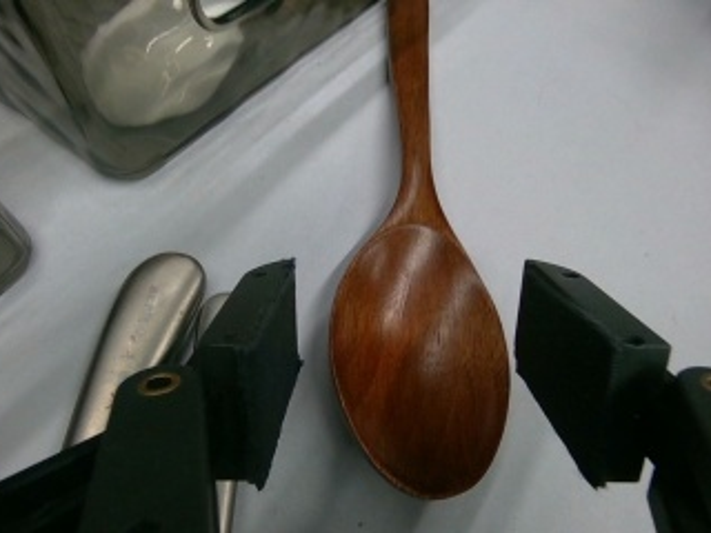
Query: Length of the straight line joining the metal utensil at pixel (134, 334) and pixel (1, 491), in cm? Answer in JSON.
Result: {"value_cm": 5.7}
Query: Measure the straight-line distance from pixel (654, 263) to the spoon bowl at pixel (421, 356). Report lengths in cm. Answer in JSON.
Result: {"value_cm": 9.1}
Query: Please compare the spoon bowl at pixel (421, 356) and pixel (161, 247) and say which is nearer to the camera. Answer in JSON.
Result: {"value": "spoon bowl at pixel (421, 356)"}
Query: How far is it from pixel (161, 247) over to pixel (281, 274), in cm? Answer in JSON.
Result: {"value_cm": 5.4}
Query: Camera distance of the metal utensil at pixel (134, 334), in cm? Answer in JSON.
Result: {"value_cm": 11.0}
Query: Which is at a greater distance from the camera, pixel (654, 263) or pixel (123, 334)? Answer in JSON.
Result: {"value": "pixel (654, 263)"}
Query: what is distance of pixel (452, 467) to the camera
Report lengths in cm. Answer in JSON.
Result: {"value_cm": 9.6}
